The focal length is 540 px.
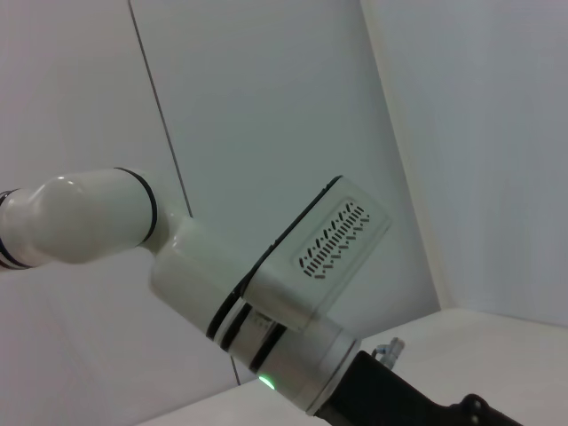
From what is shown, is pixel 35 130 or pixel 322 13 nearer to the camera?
pixel 35 130

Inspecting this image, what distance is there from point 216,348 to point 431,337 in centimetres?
32.5

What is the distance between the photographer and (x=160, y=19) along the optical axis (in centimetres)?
78.8

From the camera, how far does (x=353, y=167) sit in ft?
2.937

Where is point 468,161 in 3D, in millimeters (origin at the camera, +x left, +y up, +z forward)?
(-261, 77, 792)

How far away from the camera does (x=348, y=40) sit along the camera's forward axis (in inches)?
35.00

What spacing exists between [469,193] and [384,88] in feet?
0.786

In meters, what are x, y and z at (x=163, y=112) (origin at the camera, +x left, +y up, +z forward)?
(0.185, 0.150, 0.791)

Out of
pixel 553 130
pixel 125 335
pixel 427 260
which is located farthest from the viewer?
pixel 427 260

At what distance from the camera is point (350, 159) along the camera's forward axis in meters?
0.892

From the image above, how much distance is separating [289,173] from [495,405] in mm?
449

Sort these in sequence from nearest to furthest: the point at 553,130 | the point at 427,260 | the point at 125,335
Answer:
the point at 553,130 < the point at 125,335 < the point at 427,260

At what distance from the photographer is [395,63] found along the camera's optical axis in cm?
87.6

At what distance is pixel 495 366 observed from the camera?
657 millimetres

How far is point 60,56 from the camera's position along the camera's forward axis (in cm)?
74.4

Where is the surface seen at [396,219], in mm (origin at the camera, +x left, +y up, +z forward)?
(-182, -9, 923)

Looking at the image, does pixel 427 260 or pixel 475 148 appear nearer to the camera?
pixel 475 148

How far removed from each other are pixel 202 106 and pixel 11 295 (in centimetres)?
37.1

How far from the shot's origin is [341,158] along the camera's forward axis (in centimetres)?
88.8

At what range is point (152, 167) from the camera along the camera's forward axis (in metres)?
0.784

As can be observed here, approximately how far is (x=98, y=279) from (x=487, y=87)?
59.4 centimetres

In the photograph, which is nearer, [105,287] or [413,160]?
[105,287]

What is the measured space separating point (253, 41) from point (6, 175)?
1.321 ft
